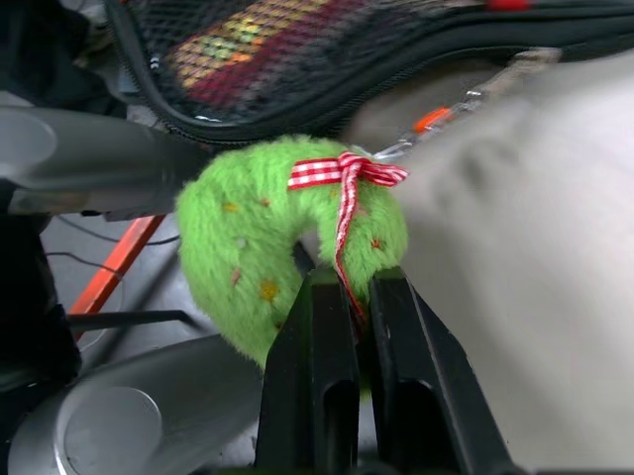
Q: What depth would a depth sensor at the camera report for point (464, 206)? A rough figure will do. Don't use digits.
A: Fifteen centimetres.
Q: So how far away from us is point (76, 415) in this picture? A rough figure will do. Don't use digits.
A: Twenty-three centimetres.
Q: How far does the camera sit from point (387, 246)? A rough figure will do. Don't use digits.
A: Nine centimetres.
